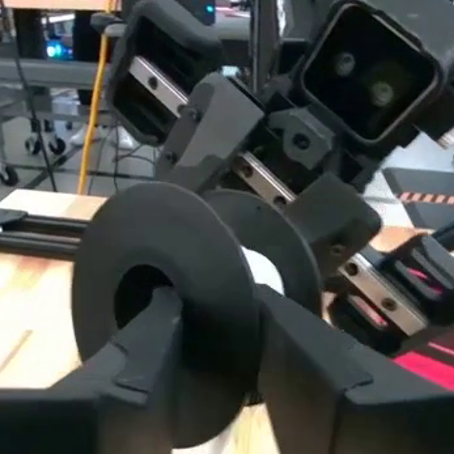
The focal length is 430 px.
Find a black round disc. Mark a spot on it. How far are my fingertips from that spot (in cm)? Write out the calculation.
Where the fingertips would meet: at (219, 308), depth ≈ 11.0 cm
Black round disc: at (264, 230), depth ≈ 13.0 cm
Forward = object depth - fingertip depth = 13.0 - 11.0 = 2.0 cm
Right of the fingertips ≈ 1.6 cm
Down from the fingertips ≈ -2.0 cm
Total distance = sqrt(forward^2 + right^2 + down^2) = sqrt(2.0^2 + 1.6^2 + (-2.0)^2) = 3.2 cm
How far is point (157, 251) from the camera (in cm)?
10.7
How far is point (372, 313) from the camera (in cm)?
17.9
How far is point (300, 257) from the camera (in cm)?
12.6
